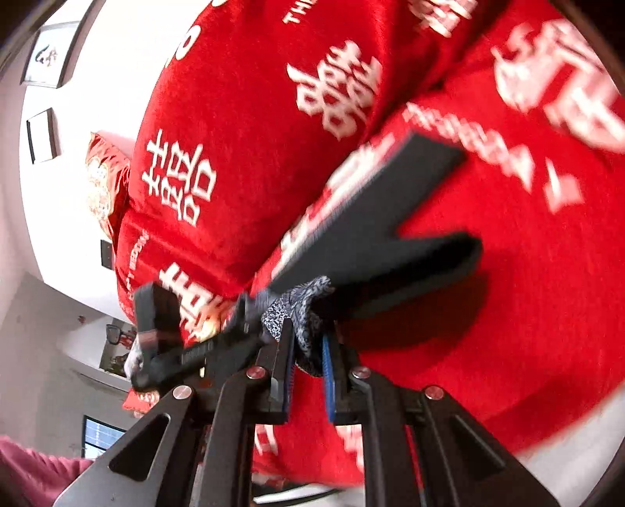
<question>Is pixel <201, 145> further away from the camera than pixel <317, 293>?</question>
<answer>yep</answer>
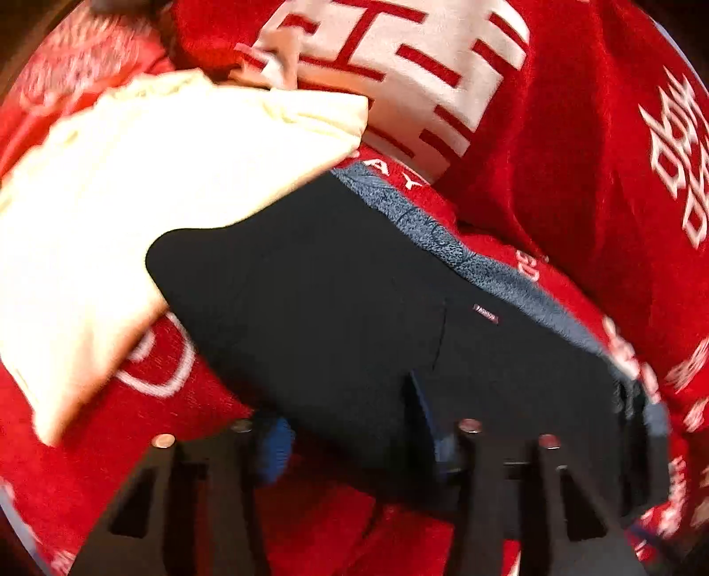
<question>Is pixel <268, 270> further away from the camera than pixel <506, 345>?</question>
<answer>nope</answer>
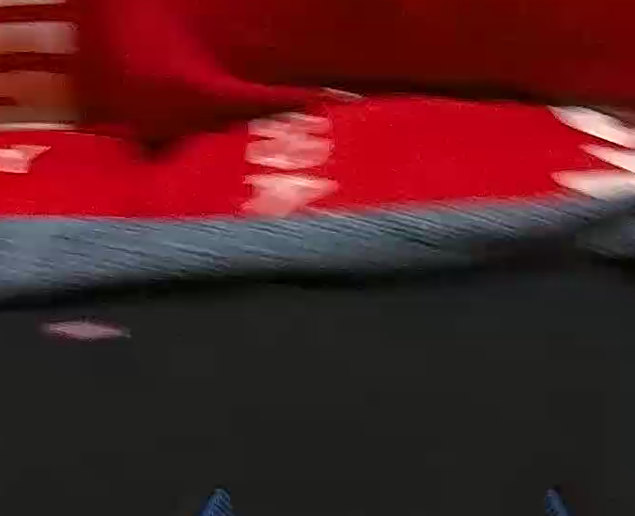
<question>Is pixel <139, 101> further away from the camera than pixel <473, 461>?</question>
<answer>yep</answer>
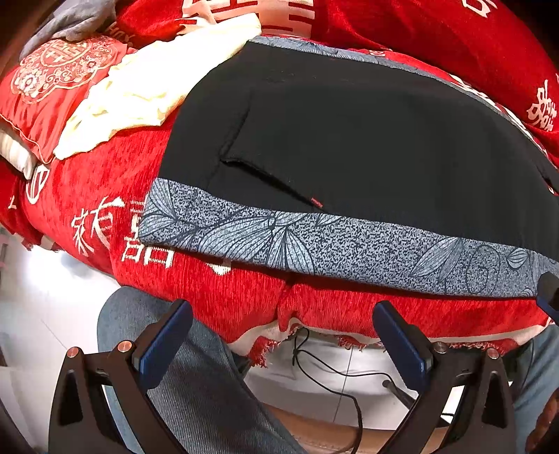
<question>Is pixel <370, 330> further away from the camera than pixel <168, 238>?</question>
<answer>yep</answer>
